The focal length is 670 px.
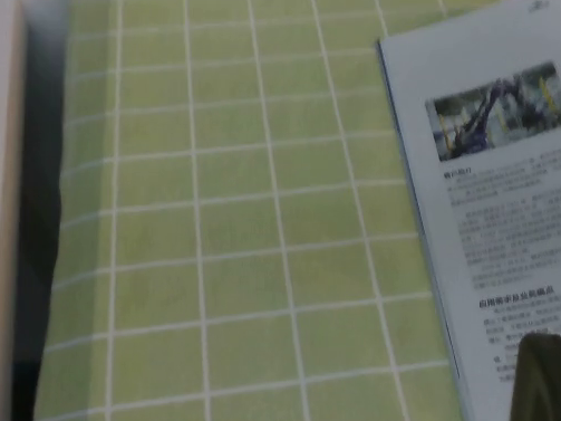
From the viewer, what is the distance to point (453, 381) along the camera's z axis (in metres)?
0.35

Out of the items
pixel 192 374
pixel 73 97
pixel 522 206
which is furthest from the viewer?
pixel 73 97

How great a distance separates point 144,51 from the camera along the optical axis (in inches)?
19.68

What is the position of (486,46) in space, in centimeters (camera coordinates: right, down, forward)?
(14.4, -11.4, 46.7)

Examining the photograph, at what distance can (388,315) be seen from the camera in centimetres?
37.1

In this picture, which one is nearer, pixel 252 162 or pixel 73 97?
pixel 252 162

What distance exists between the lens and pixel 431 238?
399 mm

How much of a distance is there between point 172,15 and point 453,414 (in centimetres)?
35.7

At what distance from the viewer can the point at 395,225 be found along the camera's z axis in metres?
0.41

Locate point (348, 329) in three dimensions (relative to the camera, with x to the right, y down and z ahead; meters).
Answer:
(0.037, 0.065, 0.366)

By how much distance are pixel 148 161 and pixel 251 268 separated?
10.6cm

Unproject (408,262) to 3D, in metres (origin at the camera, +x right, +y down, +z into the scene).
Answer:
(0.075, 0.031, 0.390)

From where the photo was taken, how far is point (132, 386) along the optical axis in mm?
351

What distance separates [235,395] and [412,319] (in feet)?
0.34

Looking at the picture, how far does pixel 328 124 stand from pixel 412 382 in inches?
7.30

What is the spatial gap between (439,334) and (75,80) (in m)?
0.31

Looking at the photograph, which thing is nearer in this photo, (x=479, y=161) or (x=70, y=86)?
(x=479, y=161)

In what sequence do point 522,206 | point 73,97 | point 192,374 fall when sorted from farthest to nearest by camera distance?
point 73,97 > point 522,206 > point 192,374

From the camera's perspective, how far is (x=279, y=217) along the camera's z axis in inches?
16.18

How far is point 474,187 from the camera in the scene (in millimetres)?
411

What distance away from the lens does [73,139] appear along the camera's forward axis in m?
0.46

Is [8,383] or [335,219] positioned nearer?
[8,383]
